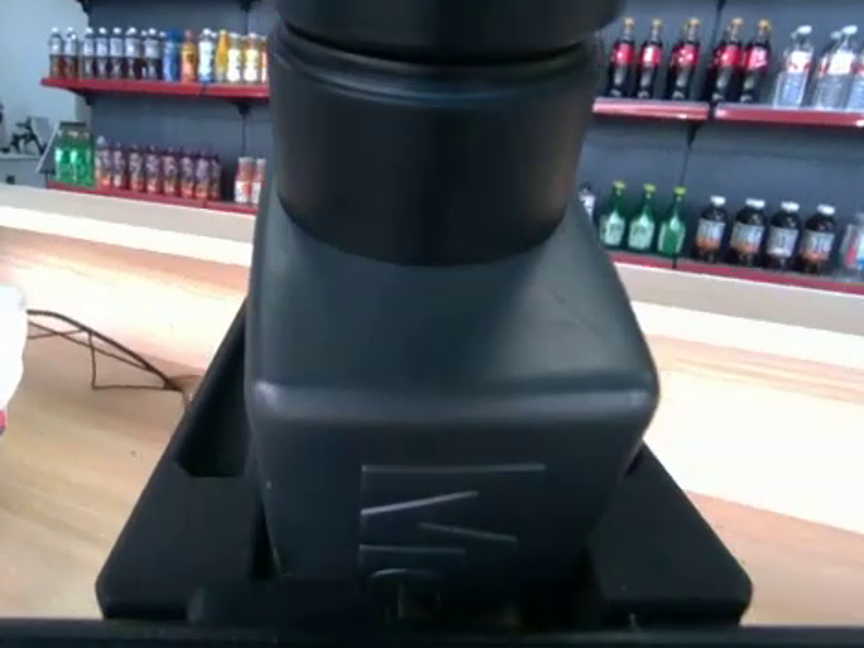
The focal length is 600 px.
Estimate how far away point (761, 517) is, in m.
0.405
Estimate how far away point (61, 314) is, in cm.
64.4
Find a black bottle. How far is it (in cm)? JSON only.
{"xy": [783, 224], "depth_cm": 150.9}
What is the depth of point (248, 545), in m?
0.071
